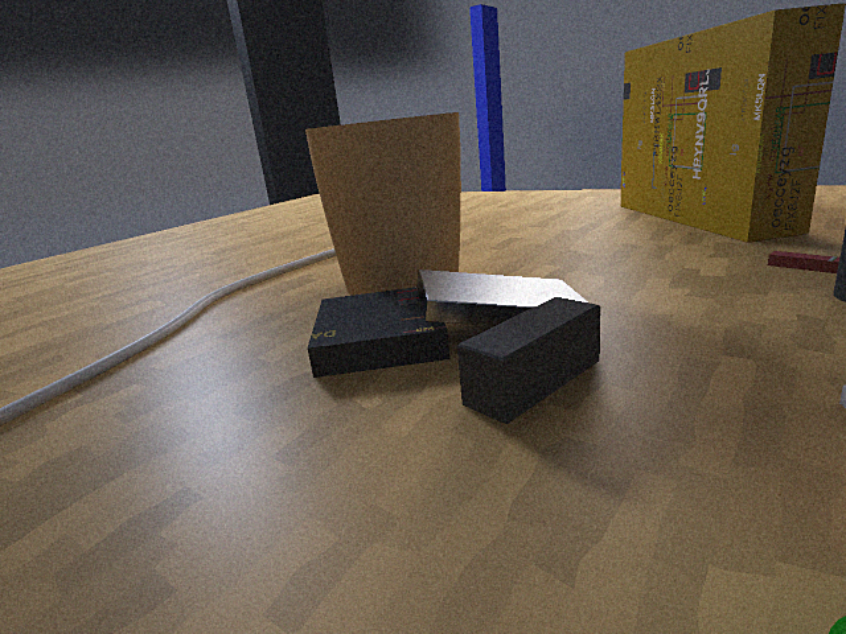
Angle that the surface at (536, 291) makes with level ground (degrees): 12°
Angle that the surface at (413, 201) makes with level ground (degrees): 85°
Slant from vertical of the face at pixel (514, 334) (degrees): 90°
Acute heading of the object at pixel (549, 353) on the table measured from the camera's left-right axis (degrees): 42°
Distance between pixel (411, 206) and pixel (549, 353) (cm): 14.2 centimeters
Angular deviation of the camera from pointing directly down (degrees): 69°
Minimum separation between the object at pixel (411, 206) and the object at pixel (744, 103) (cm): 18.9 centimeters
